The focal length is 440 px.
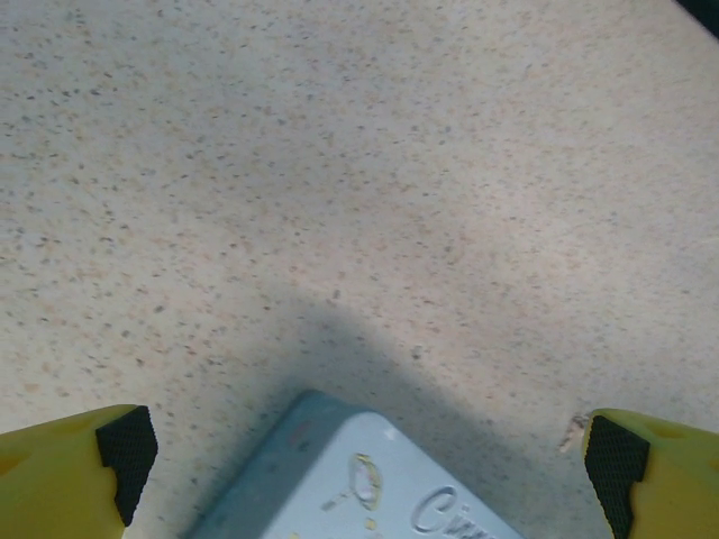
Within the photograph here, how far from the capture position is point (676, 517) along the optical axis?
0.219ft

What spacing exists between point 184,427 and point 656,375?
0.365m

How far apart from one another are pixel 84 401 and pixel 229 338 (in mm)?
71

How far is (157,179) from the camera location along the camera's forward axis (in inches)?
8.86

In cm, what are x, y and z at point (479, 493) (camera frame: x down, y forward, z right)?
(14.5, 28.0, 7.7)

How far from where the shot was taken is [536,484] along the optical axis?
0.299m

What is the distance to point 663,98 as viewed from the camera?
0.411 meters

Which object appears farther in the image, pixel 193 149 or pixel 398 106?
pixel 398 106

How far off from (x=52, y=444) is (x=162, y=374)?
0.502 feet

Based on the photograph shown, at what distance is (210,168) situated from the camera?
23.6 cm

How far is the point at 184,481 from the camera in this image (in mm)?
214

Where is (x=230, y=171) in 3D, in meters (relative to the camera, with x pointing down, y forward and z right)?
(-0.054, 0.241, -0.071)

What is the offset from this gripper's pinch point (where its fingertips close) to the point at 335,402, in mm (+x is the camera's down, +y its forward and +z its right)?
(29, 115, -13)

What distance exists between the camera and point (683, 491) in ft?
0.214

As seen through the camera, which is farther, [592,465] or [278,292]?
[278,292]

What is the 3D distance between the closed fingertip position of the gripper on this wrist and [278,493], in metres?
0.101

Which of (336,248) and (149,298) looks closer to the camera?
(149,298)

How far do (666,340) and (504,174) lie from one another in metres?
0.211

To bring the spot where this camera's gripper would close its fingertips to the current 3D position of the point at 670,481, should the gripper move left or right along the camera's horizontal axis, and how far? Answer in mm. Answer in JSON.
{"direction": "right", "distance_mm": 47}

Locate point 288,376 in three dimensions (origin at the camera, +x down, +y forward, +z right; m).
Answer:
(0.059, 0.240, -0.039)

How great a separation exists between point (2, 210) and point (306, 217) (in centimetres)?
14.4

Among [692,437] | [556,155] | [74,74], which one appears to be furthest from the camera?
[556,155]

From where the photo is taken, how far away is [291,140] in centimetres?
25.7

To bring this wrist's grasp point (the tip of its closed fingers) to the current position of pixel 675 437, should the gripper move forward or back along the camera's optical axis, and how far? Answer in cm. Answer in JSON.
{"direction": "back", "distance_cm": 1.9}

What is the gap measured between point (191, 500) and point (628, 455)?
0.674ft

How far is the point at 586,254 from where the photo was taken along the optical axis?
34.5 centimetres

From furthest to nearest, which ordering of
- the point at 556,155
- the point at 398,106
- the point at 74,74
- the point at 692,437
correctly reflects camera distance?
1. the point at 556,155
2. the point at 398,106
3. the point at 74,74
4. the point at 692,437
